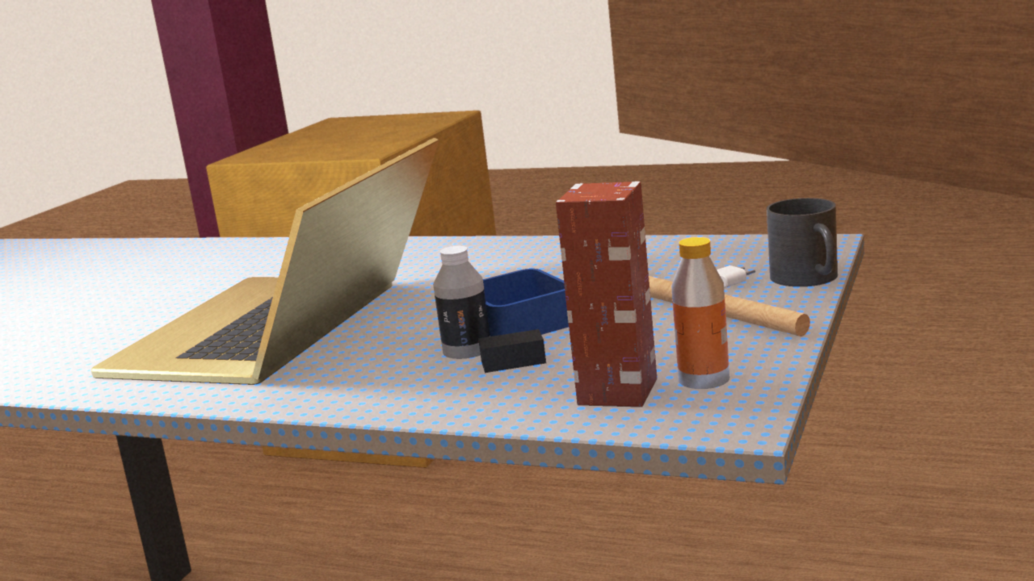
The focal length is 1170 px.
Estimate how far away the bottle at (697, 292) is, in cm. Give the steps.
True span ≈ 15.0 cm
Opposite edges: (694, 237), (704, 388)
Span in pixels = √((704 - 694)² + (388 - 237)²) = 151 px
Depth = focal length · true span / span in pixels = 1170 · 15.0 / 151 = 116.2 cm
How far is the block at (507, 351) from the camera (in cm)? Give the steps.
True span ≈ 6.7 cm
Opposite edges: (481, 355), (543, 346)
Span in pixels = √((543 - 481)² + (355 - 346)²) = 63 px
Depth = focal length · true span / span in pixels = 1170 · 6.7 / 63 = 124.4 cm
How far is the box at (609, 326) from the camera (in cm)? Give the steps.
True span ≈ 21.5 cm
Opposite edges: (597, 183), (616, 406)
Span in pixels = √((616 - 597)² + (406 - 183)²) = 224 px
Depth = focal length · true span / span in pixels = 1170 · 21.5 / 224 = 112.3 cm
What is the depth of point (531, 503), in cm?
267.2
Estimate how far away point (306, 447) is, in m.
1.18
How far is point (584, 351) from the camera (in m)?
1.12
